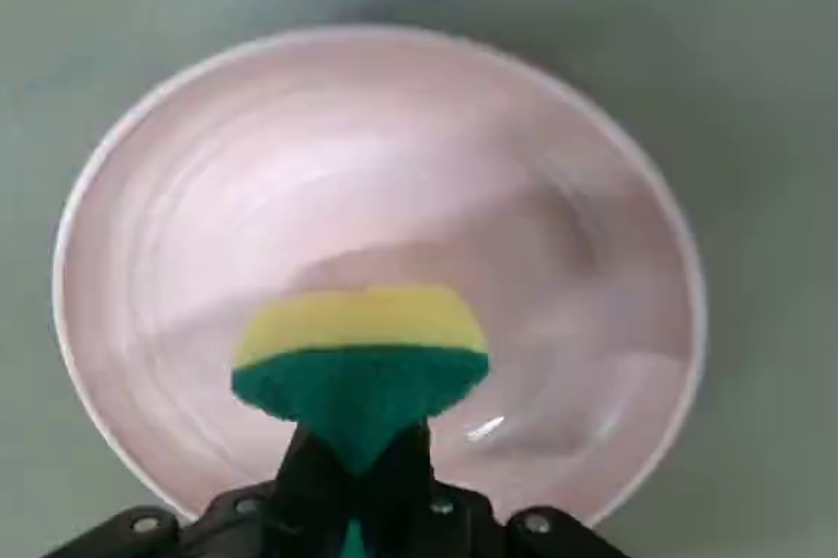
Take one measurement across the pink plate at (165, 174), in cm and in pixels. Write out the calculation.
True size ≈ 19.0 cm
Edges: (54, 268), (702, 277)
Size in the image = √((702 - 54)² + (277 - 268)²) = 648 px
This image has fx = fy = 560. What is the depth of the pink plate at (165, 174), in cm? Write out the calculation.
Depth = focal length · true size / size in the image = 560 · 19.0 / 648 = 16.4 cm
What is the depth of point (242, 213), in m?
0.177
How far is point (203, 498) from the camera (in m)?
0.212
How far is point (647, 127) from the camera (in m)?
0.160
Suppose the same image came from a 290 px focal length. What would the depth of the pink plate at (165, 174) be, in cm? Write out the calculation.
Depth = focal length · true size / size in the image = 290 · 19.0 / 648 = 8.5 cm
